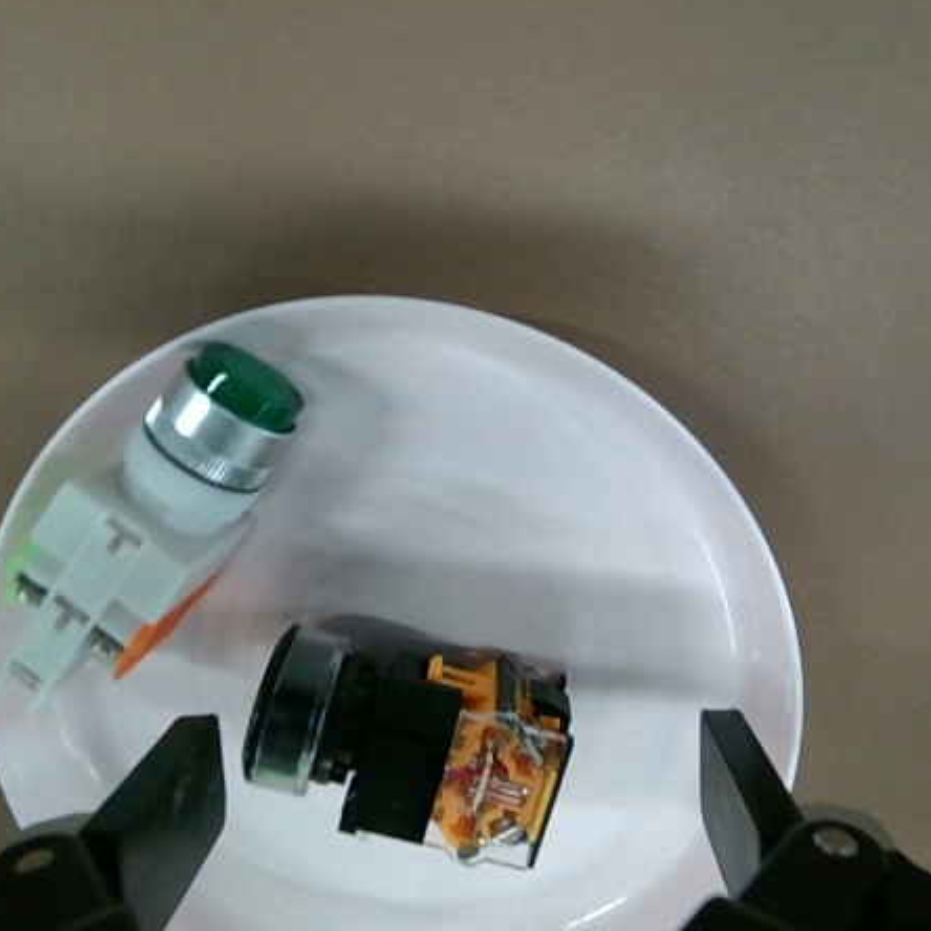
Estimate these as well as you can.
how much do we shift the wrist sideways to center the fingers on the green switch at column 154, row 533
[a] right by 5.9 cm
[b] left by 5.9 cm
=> b
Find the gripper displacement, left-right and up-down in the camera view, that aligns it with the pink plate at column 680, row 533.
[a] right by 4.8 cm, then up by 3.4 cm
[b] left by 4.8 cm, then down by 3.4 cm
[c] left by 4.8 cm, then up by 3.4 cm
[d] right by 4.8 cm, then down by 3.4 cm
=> a
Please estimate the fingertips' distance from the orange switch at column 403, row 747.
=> 1.5 cm
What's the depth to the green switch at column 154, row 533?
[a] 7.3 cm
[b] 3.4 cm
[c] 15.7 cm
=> c
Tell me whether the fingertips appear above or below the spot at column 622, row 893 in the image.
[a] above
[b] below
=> a
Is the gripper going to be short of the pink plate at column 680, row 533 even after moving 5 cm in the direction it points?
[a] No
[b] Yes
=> a
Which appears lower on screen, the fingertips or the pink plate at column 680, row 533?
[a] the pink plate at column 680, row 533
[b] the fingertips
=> b
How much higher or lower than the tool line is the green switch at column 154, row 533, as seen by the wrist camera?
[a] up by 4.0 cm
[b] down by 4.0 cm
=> a
